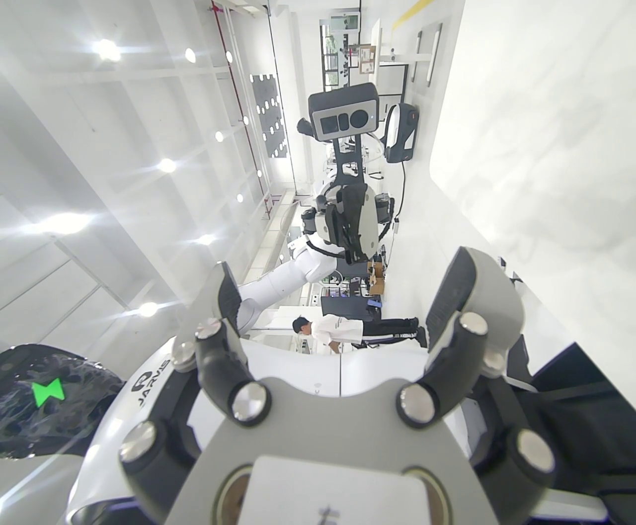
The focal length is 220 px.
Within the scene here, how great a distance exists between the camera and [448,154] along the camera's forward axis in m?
0.522

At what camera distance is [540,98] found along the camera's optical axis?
0.280 metres

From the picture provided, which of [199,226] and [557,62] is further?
[199,226]

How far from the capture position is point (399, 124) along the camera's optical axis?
8.380 feet

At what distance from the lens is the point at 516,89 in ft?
1.044

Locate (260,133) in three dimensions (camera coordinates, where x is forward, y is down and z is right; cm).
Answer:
(670.8, -339.5, -232.0)

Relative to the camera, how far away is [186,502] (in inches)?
1.74

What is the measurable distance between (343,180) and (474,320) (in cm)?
24.9

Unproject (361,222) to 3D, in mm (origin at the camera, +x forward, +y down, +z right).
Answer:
(167, -17, 19)

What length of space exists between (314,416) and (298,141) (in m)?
7.214

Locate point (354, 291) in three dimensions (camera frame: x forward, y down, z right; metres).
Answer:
(5.137, 1.052, 0.391)

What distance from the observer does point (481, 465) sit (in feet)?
0.191

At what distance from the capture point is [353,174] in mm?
293

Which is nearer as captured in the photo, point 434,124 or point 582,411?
point 582,411

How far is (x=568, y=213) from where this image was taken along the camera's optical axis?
24.5 cm

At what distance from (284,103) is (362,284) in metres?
5.338

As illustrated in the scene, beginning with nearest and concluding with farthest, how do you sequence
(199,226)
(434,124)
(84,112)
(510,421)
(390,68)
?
(510,421) < (434,124) < (390,68) < (84,112) < (199,226)

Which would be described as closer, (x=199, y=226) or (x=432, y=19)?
(x=432, y=19)

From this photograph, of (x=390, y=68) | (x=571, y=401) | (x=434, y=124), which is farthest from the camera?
(x=390, y=68)

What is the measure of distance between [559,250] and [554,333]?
0.557 meters

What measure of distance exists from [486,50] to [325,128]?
388 millimetres

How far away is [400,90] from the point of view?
9.740 feet

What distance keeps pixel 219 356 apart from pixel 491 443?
3.26 inches
